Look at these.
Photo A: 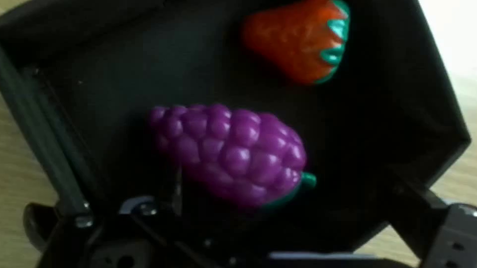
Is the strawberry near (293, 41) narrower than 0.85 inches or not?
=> no
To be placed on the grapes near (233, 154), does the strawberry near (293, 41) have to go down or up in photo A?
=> down
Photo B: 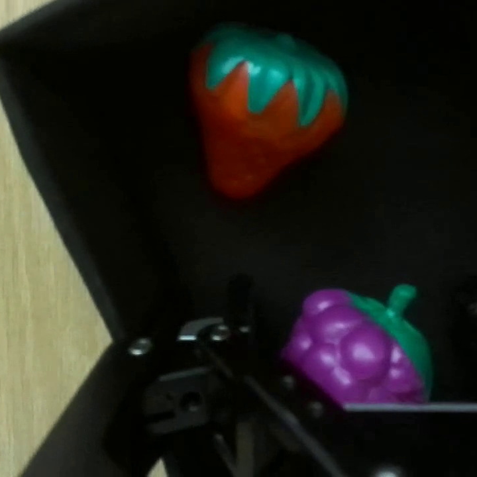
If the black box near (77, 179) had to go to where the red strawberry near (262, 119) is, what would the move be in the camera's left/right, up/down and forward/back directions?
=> right by 1.9 inches / up by 0.5 inches / back by 0.3 inches
